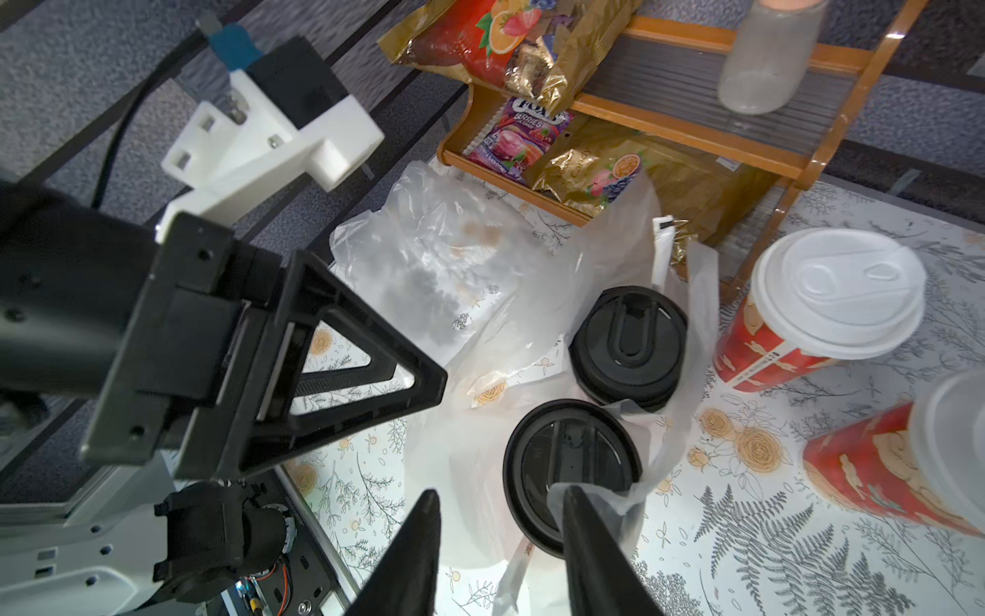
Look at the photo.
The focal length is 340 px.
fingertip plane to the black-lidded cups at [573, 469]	87 millimeters.
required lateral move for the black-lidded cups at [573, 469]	Right.
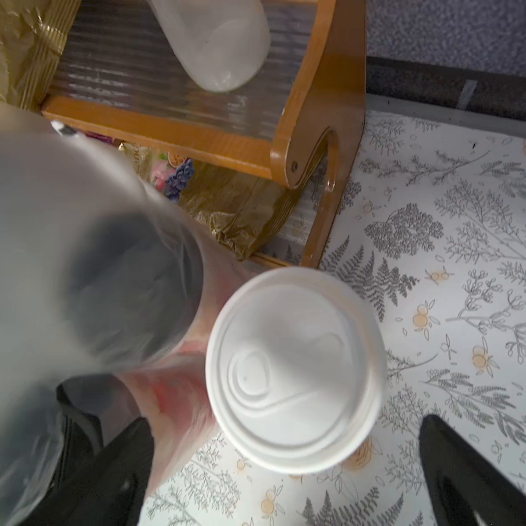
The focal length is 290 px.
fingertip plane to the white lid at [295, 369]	36 millimeters.
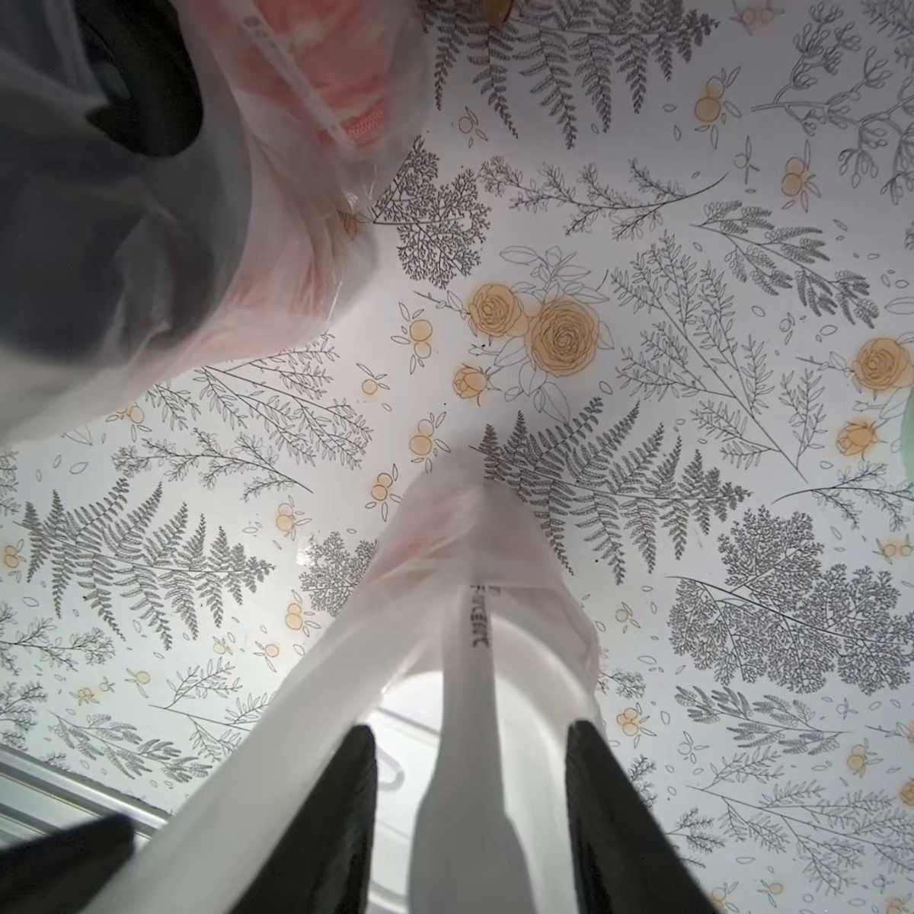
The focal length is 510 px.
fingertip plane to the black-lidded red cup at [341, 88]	175 millimeters.
